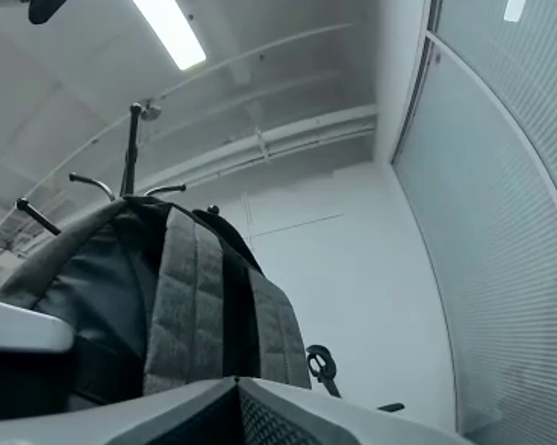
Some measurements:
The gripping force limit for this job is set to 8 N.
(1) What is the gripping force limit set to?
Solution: 8 N
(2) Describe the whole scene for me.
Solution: The camera looks up at a dark backpack with grey straps, with the hooks of a black coat rack rising above it. Behind it are a plain white wall and a ceiling with pipes and a bright light. A frosted or ribbed glass panel stands on the right, and pale gripper parts show along the bottom edge.
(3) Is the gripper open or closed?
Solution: It can't be told clearly from this view.
(4) What depth does the camera see the spot at (303, 297) at? Give it in m.
Solution: Roughly 1.77 meters
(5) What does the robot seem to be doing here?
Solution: It seems to be handling or reaching toward a bag by a coat rack, though the exact task isn't clear.
